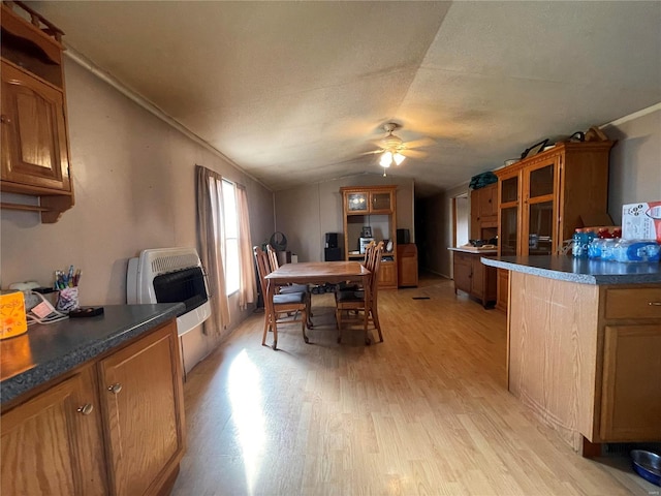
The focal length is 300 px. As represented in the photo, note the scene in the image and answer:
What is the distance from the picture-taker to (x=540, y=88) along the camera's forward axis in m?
2.23

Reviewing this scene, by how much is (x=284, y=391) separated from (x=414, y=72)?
8.27 feet

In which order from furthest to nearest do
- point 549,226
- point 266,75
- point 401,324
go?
point 401,324 > point 549,226 > point 266,75

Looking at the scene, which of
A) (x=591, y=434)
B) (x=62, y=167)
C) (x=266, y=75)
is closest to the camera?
(x=62, y=167)

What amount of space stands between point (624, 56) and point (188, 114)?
2.91 metres

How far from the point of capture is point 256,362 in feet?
8.70

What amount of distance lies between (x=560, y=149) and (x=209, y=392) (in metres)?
3.66

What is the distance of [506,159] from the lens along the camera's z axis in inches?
162

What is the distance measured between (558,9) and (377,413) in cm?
241

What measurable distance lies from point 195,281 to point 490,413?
2188mm

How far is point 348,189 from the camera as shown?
566cm

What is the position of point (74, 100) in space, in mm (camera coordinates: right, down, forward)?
(-1264, -728, 1464)

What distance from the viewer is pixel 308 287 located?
3.62m

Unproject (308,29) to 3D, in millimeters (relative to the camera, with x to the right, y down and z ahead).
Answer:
(-114, -1119, 1517)

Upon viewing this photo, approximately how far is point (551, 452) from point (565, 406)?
9.4 inches

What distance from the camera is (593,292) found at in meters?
1.38

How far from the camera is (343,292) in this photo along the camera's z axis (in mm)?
3271

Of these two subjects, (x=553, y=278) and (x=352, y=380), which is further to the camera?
(x=352, y=380)

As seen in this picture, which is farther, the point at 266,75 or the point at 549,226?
the point at 549,226

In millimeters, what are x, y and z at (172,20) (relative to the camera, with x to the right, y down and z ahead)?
(-690, -997, 1296)

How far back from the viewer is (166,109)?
7.10 feet

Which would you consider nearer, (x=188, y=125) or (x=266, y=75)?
(x=266, y=75)

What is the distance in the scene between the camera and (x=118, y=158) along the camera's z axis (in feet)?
5.82
